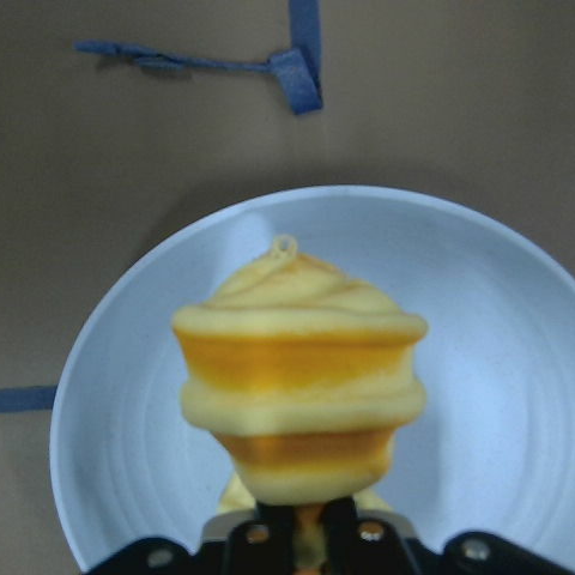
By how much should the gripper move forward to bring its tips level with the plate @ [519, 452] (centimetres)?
Approximately 4.0 centimetres.

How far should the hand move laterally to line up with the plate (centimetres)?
Right by 8.3 centimetres.

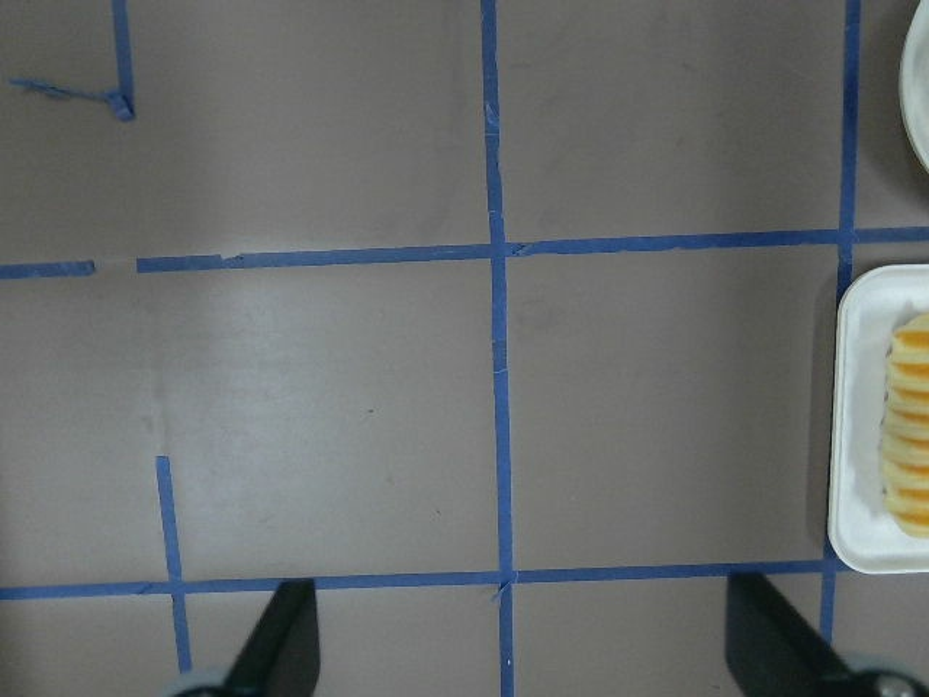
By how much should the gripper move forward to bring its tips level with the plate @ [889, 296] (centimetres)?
Approximately 31.2 centimetres.

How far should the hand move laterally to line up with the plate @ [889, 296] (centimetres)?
Right by 28.1 centimetres.

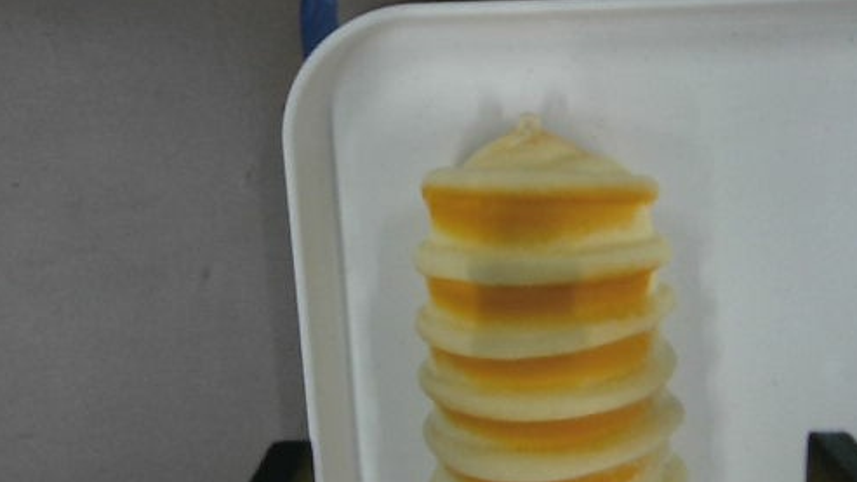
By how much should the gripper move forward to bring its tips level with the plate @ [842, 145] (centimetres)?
Approximately 6.6 centimetres.

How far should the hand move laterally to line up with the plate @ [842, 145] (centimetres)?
Right by 8.3 centimetres.

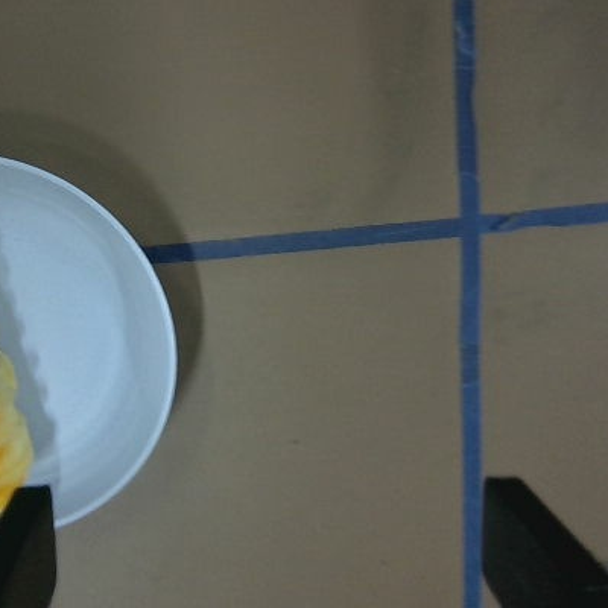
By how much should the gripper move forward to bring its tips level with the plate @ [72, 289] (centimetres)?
Approximately 20.8 centimetres.

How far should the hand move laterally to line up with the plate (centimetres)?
Left by 8.5 centimetres.

